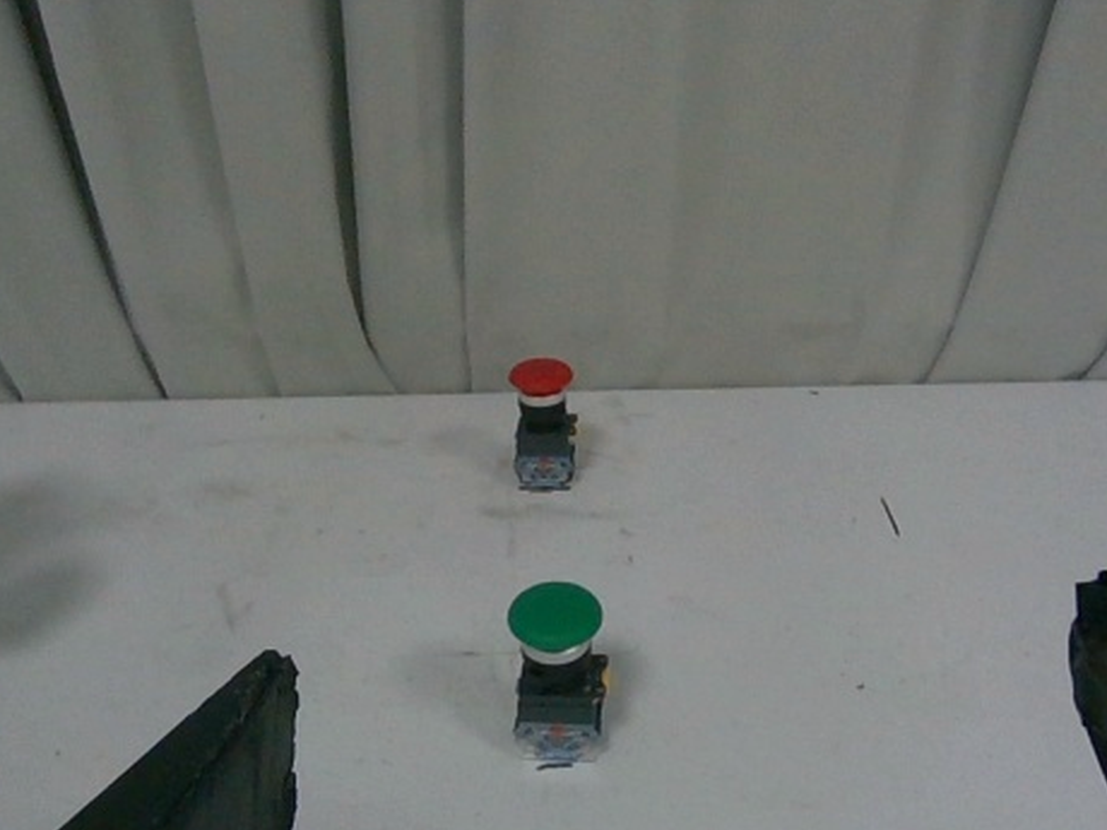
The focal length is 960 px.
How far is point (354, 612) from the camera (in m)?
0.51
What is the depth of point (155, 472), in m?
0.63
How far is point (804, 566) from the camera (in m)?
0.53
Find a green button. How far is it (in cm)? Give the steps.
Pixel: (557, 614)
Opposite edges: (508, 618), (600, 618)
Apparent size = 600 - 508 = 92 px
Physical size ≈ 3.7 cm
Depth = focal length * physical size / apparent size = 960 * 3.7 / 92 = 38.6 cm
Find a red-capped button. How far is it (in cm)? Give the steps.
Pixel: (540, 378)
Opposite edges: (508, 378), (571, 378)
Apparent size = 571 - 508 = 63 px
Physical size ≈ 3.8 cm
Depth = focal length * physical size / apparent size = 960 * 3.8 / 63 = 57.9 cm
